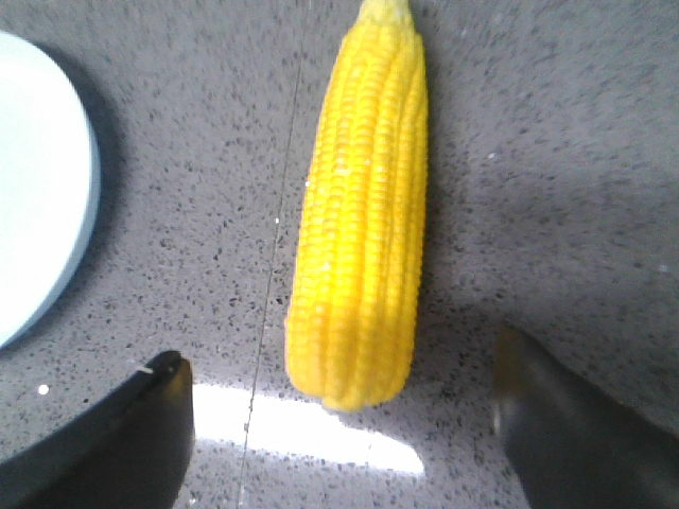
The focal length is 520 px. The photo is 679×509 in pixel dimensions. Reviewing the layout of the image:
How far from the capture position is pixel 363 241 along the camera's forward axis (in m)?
0.191

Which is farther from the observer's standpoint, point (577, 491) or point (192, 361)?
point (192, 361)

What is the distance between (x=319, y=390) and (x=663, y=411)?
13.4 cm

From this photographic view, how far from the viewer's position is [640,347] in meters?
0.210

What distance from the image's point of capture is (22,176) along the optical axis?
27.7 centimetres

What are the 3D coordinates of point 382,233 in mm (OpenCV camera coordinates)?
(17, -3, 191)

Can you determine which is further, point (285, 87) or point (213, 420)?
point (285, 87)

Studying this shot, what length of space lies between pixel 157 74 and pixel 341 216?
0.492 ft

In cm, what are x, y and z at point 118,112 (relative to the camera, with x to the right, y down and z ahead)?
(-11.5, -6.8, 27.7)

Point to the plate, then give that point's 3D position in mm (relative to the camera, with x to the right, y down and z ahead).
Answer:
(42, 181), at (-152, -31, 273)

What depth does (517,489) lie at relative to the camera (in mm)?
209

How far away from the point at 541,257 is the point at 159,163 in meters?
0.188

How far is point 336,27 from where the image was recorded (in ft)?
0.865

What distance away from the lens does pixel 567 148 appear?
23.0cm

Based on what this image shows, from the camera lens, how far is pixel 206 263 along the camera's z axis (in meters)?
0.252

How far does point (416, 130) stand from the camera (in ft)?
0.689

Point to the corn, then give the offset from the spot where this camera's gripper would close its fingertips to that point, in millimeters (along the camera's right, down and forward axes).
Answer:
(360, 211), offset (6, -43, 76)

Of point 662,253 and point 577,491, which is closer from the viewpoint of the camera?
point 577,491

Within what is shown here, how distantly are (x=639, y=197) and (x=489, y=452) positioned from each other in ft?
0.401
